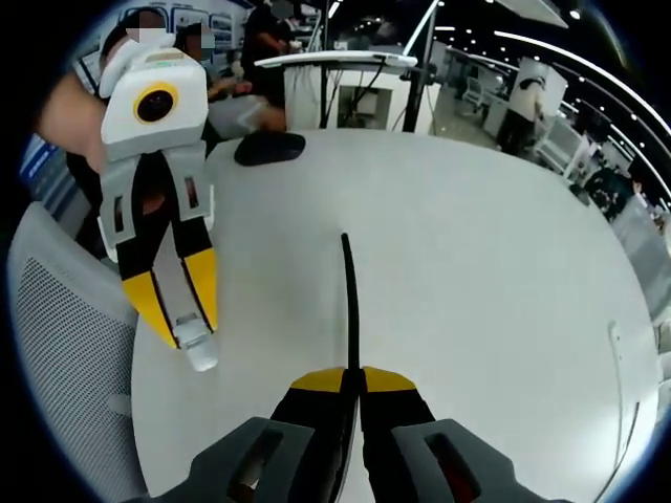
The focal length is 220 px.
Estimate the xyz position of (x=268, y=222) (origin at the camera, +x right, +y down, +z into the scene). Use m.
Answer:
(-0.072, -0.036, 0.200)

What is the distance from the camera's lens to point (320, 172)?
25.4 centimetres

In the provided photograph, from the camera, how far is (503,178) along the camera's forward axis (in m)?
0.309

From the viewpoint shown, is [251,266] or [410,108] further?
[410,108]

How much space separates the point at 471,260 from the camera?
189mm

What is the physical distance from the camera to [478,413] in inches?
4.27

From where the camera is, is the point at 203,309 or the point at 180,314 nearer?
the point at 203,309

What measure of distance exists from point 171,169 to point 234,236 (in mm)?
92

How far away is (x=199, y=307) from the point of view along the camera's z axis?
11.2cm

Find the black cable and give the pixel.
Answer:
[351, 302]

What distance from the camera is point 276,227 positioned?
0.645ft

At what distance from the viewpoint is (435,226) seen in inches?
8.32

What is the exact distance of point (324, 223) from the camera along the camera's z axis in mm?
203

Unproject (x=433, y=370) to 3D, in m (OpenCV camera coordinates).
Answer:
(0.061, 0.076, 0.130)

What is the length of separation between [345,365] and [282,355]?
42 millimetres

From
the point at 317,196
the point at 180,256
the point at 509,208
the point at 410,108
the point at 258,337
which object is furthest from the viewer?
the point at 410,108

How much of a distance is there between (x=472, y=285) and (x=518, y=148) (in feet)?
10.930

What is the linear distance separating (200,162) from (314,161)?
17.1 cm
